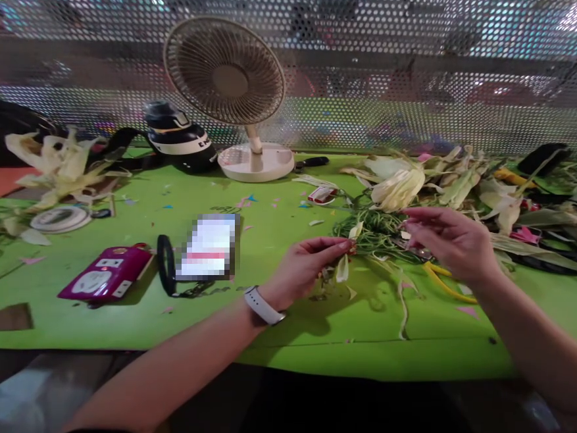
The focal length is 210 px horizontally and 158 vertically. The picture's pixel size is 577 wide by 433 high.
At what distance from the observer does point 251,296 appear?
0.827 feet

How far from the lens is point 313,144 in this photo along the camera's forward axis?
0.641 m

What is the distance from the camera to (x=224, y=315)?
0.251m

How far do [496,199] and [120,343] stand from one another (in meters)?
0.732

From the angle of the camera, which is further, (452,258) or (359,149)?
(359,149)

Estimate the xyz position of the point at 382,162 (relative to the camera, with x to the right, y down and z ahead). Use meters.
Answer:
(0.222, -0.169, 0.452)

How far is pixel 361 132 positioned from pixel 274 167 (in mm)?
374

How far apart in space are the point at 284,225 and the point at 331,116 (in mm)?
597

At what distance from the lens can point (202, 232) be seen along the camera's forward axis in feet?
1.450

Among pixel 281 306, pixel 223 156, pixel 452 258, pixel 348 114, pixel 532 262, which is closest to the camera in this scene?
pixel 452 258

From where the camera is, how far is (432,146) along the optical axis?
0.594 meters

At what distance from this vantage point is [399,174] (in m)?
0.369

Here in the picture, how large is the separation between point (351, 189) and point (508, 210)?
0.330m

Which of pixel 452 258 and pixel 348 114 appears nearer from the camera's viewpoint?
pixel 452 258

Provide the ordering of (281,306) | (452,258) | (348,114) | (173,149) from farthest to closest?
(348,114)
(173,149)
(281,306)
(452,258)

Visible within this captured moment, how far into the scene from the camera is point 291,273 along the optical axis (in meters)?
0.256

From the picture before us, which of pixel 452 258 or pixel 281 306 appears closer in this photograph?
pixel 452 258

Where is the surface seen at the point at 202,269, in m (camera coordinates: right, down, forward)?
(-0.139, 0.118, 0.382)

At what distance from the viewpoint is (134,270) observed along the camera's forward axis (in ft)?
1.237

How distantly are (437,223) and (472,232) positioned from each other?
1.82 inches

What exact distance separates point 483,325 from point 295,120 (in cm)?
81.7

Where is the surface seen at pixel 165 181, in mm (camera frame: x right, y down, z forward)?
(-285, -110, 564)

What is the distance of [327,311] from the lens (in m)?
0.289
